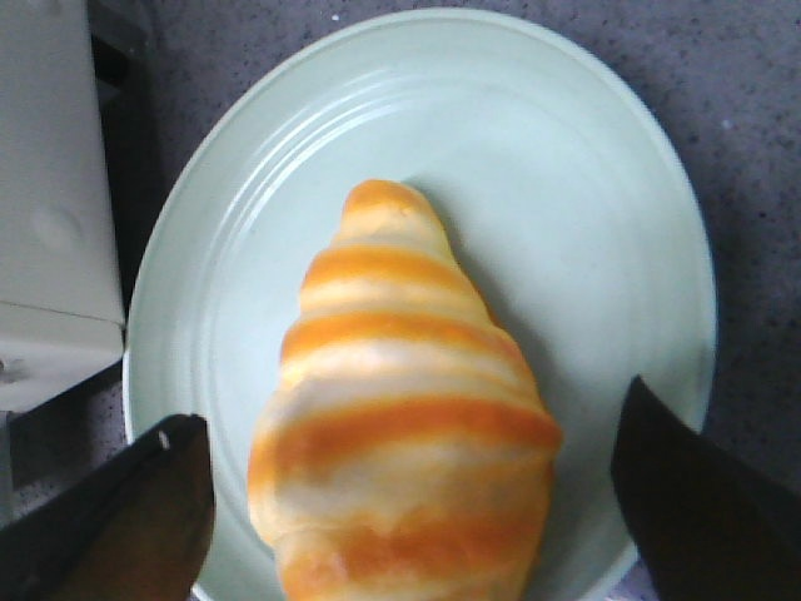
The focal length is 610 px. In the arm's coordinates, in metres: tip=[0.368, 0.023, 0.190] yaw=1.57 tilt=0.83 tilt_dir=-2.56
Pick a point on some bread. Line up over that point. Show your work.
Bread: at (407, 441)
Spot straight below the gripper: (441, 456)
Gap right in the picture ≈ -0.007 m
Gap up in the picture ≈ 0.003 m
Picture right, in the arm's axes = (cos(yaw), sin(yaw)) = (cos(1.57), sin(1.57)) = (0.001, 1.000)
Picture up, in the arm's axes = (-sin(yaw), cos(yaw)) = (-1.000, 0.001)
Move = gap right * picture right + gap up * picture up = -0.007 * (0.001, 1.000) + 0.003 * (-1.000, 0.001) = (-0.003, -0.007) m
New position = tip + move = (0.368, 0.023) + (-0.003, -0.007) = (0.365, 0.016) m
Length of the move = sqrt((-0.003)^2 + (-0.007)^2) = 0.008 m
Already lined up (within 0.02 m)? 0.008 < 0.02, so yes
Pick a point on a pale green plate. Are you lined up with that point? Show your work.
Pale green plate: at (555, 180)
Spot straight below the gripper: (441, 456)
Gap right in the picture ≈ 0.014 m
Gap up in the picture ≈ 0.080 m
Picture right, in the arm's axes = (cos(yaw), sin(yaw)) = (cos(1.57), sin(1.57)) = (0.001, 1.000)
Picture up, in the arm's axes = (-sin(yaw), cos(yaw)) = (-1.000, 0.001)
Move = gap right * picture right + gap up * picture up = 0.014 * (0.001, 1.000) + 0.080 * (-1.000, 0.001) = (-0.080, 0.014) m
New position = tip + move = (0.368, 0.023) + (-0.080, 0.014) = (0.288, 0.037) m
Length of the move = sqrt((-0.080)^2 + 0.014^2) = 0.081 m
Lined up (within 0.02 m)? 0.081 >= 0.02, so no
